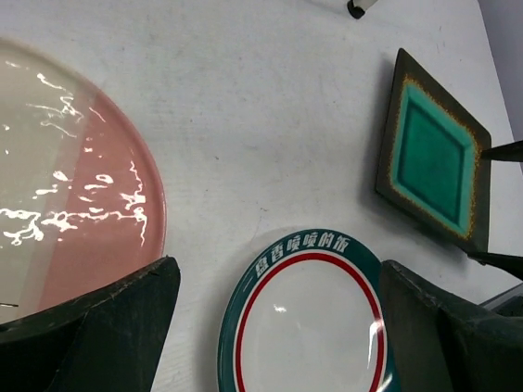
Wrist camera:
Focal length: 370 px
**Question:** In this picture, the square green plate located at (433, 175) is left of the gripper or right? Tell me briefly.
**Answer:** My answer: right.

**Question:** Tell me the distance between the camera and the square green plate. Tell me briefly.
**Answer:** 45.0 cm from the camera.

